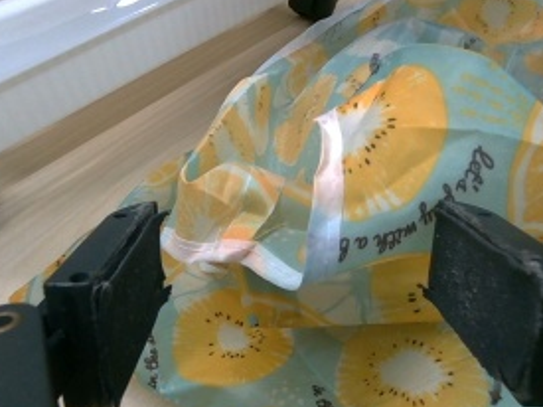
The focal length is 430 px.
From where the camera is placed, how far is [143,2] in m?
0.335

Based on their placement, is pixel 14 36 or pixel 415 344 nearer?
pixel 415 344

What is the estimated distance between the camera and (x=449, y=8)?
26.2cm

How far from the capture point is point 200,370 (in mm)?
158

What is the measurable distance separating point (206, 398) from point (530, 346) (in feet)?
0.381

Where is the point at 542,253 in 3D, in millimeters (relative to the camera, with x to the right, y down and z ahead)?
(46, 9, 73)

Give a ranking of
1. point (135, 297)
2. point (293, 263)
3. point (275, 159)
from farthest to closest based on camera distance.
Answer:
point (275, 159), point (293, 263), point (135, 297)

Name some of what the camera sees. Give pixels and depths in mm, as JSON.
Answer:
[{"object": "fruit-print bag", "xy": [395, 159], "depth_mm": 98}]

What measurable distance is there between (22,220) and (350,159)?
19.7cm

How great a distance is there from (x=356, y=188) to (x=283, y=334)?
78 mm

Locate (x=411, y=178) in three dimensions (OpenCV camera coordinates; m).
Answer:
(0.031, -0.006, 0.096)

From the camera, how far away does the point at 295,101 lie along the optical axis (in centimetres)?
21.7

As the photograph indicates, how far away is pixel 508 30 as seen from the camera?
10.34 inches

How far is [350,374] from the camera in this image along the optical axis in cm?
16.1

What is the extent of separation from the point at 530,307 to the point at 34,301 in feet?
0.608

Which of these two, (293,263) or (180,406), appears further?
(180,406)

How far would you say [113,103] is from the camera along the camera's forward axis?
0.295 meters

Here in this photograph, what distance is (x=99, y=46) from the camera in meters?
0.218
